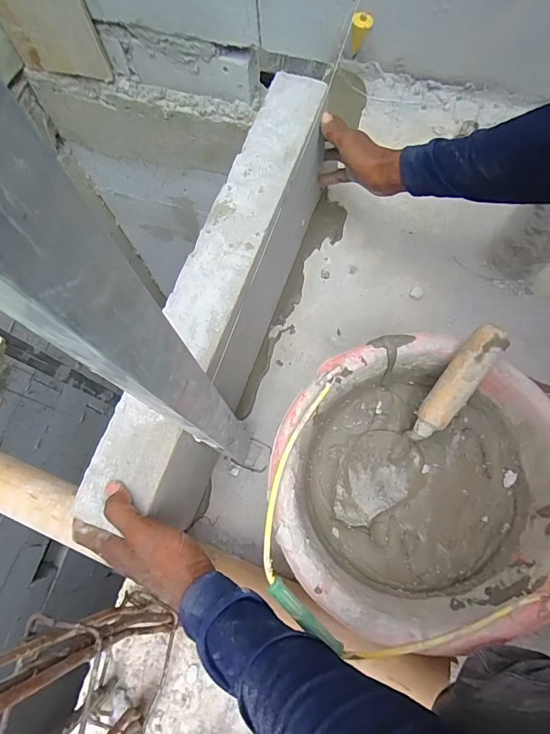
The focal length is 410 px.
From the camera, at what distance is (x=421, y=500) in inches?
17.66

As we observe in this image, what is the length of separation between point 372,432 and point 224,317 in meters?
0.212

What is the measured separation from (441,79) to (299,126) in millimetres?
432

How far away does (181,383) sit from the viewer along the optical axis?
239 mm

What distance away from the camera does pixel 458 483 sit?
1.476ft

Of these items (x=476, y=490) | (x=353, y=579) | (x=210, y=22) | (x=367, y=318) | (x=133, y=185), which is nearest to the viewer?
(x=353, y=579)

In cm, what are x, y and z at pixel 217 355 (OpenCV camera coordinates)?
(-6.1, -1.3, 43.5)

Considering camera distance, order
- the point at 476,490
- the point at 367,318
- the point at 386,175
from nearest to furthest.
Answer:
the point at 476,490 < the point at 386,175 < the point at 367,318

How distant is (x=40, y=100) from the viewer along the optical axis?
1055 mm

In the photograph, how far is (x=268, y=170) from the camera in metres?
0.495

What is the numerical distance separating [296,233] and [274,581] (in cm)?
48.8

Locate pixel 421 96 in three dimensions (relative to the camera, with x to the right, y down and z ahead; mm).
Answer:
(278, -512, 775)

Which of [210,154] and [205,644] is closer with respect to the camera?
[205,644]

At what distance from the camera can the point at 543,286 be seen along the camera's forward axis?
64.5 cm

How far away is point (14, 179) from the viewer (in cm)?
9.5

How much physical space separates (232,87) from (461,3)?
470 millimetres

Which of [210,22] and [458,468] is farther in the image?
[210,22]

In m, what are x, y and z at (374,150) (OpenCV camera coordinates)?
(0.129, -0.279, 0.528)

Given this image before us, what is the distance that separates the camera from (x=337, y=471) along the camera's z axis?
0.465 meters

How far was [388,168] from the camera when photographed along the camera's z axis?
0.528 meters

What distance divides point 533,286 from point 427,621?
1.729 feet

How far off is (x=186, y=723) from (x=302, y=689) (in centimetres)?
33.6

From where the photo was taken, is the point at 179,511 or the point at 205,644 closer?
the point at 205,644
